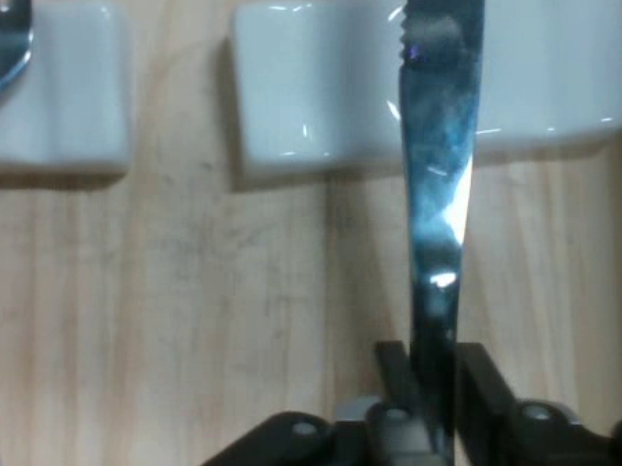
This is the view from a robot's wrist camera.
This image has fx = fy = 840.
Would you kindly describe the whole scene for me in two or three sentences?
A dark gripper at the bottom of the view holds a shiny metal knife upright in the frame. Beneath it is a light wooden surface with two white, glossy dishes near the top. Part of another shiny metal object is visible in the top left corner.
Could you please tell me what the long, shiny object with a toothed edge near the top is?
A metal knife
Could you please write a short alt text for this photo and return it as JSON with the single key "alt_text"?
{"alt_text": "A gripper holding a shiny metal knife above a wooden surface with white glossy dishes"}
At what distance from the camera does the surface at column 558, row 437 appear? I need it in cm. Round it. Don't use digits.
thirteen centimetres
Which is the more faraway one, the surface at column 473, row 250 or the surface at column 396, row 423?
the surface at column 473, row 250
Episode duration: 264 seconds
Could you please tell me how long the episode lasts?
264 seconds
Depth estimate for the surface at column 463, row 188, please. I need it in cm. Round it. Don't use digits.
seventeen centimetres
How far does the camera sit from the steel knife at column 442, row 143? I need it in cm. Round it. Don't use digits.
seventeen centimetres
